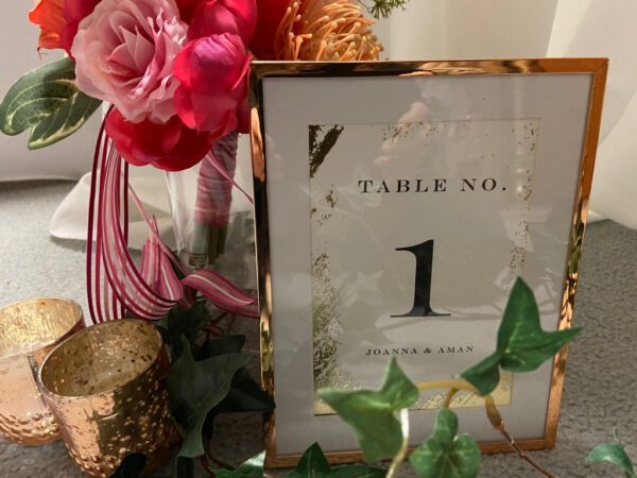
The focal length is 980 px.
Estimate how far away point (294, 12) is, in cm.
53.0
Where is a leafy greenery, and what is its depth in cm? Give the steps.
Pixel: (517, 341)
Opposite edges: (480, 392), (538, 310)
Size in pixels = sqrt((538 - 480)^2 + (392 - 310)^2) = 100 px
Real size ≈ 4.1 cm
Distance = focal length * real size / size in pixels = 980 * 4.1 / 100 = 40.2 cm
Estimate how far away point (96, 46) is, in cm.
50.9
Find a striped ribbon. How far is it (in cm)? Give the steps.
Pixel: (156, 257)
Opposite edges: (92, 166), (250, 317)
Size in pixels = sqrt((250 - 92)^2 + (317 - 166)^2) = 219 px
Real size ≈ 14.4 cm
Distance = focal length * real size / size in pixels = 980 * 14.4 / 219 = 64.4 cm
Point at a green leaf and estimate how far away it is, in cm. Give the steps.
Pixel: (199, 392)
Opposite edges: (178, 454), (211, 357)
Size in pixels = sqrt((211 - 178)^2 + (454 - 357)^2) = 102 px
Real size ≈ 5.7 cm
Distance = focal length * real size / size in pixels = 980 * 5.7 / 102 = 54.8 cm
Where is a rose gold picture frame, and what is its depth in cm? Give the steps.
Pixel: (420, 71)
Opposite edges: (261, 380), (557, 58)
Size in pixels = sqrt((557 - 261)^2 + (380 - 58)^2) = 437 px
Real size ≈ 22.5 cm
Distance = focal length * real size / size in pixels = 980 * 22.5 / 437 = 50.5 cm
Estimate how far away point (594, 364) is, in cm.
66.2
